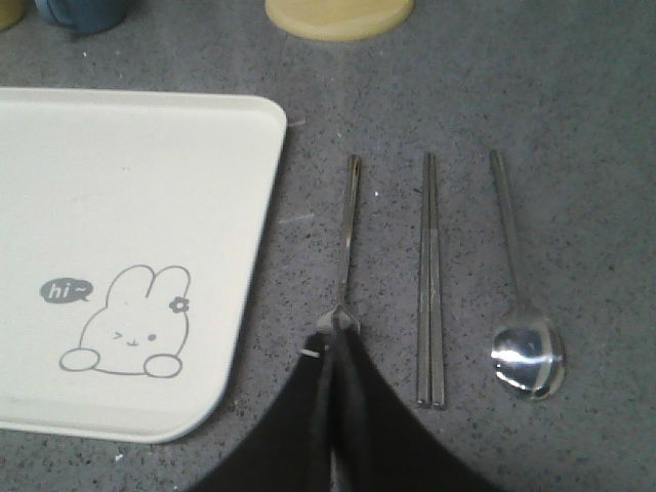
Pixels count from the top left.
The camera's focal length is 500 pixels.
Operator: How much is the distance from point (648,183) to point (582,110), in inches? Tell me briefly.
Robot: Measured in 3D, the distance from point (648,183) to point (582,110) is 3.2 in.
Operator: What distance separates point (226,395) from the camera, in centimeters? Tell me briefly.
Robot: The range from the camera to point (226,395) is 26.3 cm.
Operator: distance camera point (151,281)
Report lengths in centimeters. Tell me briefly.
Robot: Measured from the camera, point (151,281) is 30.9 cm away.
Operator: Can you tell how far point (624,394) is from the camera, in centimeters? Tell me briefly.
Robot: Point (624,394) sits 25.6 cm from the camera.
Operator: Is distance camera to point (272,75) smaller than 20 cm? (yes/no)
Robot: No.
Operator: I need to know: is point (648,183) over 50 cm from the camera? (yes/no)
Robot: No.
